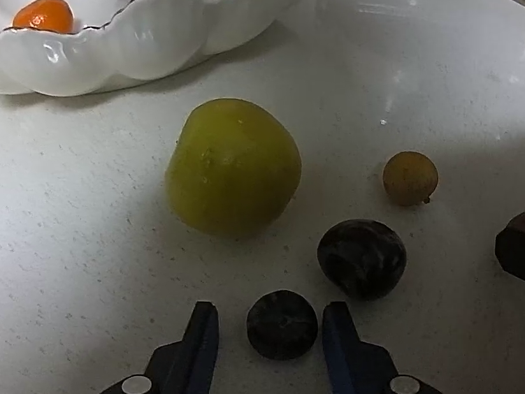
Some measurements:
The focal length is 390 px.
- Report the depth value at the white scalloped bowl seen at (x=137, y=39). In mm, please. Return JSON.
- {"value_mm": 146}
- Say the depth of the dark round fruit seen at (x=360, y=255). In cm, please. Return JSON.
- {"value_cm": 11.9}
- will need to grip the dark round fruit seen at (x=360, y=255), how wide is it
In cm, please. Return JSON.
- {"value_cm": 2.8}
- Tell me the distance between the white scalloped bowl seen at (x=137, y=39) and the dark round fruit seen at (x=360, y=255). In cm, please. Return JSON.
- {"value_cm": 12.2}
